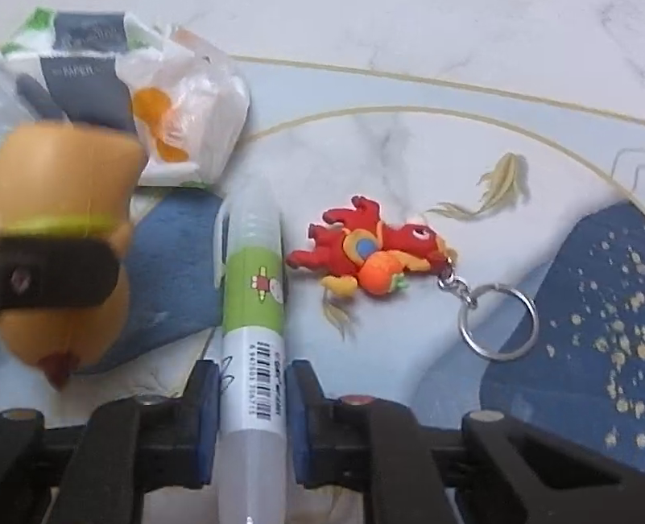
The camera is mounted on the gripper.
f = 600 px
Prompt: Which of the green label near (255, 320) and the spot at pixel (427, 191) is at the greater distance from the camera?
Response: spot at pixel (427, 191)

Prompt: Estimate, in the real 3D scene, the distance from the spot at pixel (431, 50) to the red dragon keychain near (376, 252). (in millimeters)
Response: 137

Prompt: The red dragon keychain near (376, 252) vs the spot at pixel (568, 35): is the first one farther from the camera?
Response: no

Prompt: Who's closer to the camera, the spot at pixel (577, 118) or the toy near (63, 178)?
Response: toy near (63, 178)

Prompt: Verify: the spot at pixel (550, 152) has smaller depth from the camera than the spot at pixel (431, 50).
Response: yes

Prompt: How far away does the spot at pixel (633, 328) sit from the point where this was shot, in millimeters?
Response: 201

